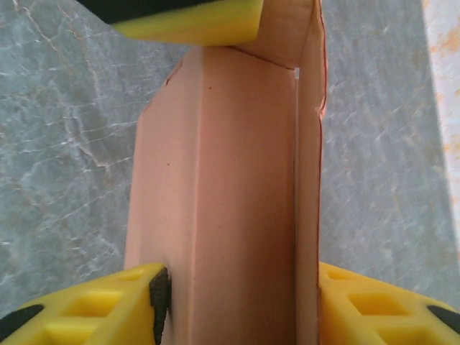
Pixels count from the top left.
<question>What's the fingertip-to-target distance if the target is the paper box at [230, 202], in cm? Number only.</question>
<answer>2.7</answer>
